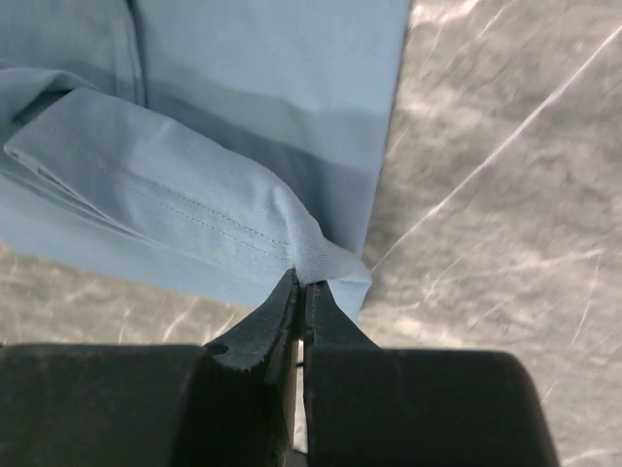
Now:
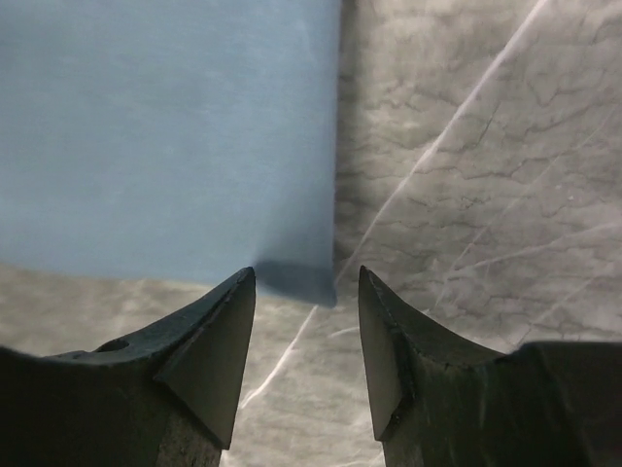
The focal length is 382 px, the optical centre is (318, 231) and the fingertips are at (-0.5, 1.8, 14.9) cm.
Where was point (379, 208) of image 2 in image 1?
[397, 239]
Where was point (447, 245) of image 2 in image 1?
[436, 265]
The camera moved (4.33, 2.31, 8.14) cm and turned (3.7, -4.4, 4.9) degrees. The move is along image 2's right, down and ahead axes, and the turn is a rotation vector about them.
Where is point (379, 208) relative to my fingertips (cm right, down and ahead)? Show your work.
Same point in image 1: (397, 239)
Lens distortion: small
With the camera's turn undone = (397, 239) rotated by (-3.7, 4.4, -4.9) degrees = (430, 256)
Disparity in x = 430 - 379 = 51 px
Pixels from centre = 430 - 318 = 112 px
Depth = (focal length × move right - pixels from centre × move ahead) / disparity = (382 × 4.33 - 112 × 8.14) / 51 = (1654.06 - 911.68) / 51 = 742.38 / 51 = 14.6 cm
Right of the camera = (x - centre x) × depth / focal length = (379 - 318) × 14.6 / 382 = 2.3 cm
Down from the camera = (y - centre y) × depth / focal length = (208 - 231) × 14.6 / 382 = -0.9 cm
From the fingertips = (right, down, depth) - fingertips = (2.3, -0.9, 14.6) - (-0.5, 1.8, 14.9) = (2.8, -2.7, -0.3) cm
Would closing now pinch that exact spot? no
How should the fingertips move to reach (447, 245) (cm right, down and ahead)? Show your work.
Same point in image 1: (436, 265)
Lens distortion: small
With the camera's turn undone = (436, 265) rotated by (-3.7, 4.4, -4.9) degrees = (474, 279)
Disparity in y = 279 - 245 = 34 px
Pixels from centre = 279 - 231 = 48 px
Depth = (focal length × move down - pixels from centre × move ahead) / disparity = (382 × 2.31 - 48 × 8.14) / 34 = (882.42 - 390.72) / 34 = 491.7 / 34 = 14.5 cm
Right of the camera = (x - centre x) × depth / focal length = (447 - 318) × 14.5 / 382 = 4.9 cm
Down from the camera = (y - centre y) × depth / focal length = (245 - 231) × 14.5 / 382 = 0.5 cm
From the fingertips = (right, down, depth) - fingertips = (4.9, 0.5, 14.5) - (-0.5, 1.8, 14.9) = (5.4, -1.3, -0.4) cm
Would closing now pinch that exact spot? no
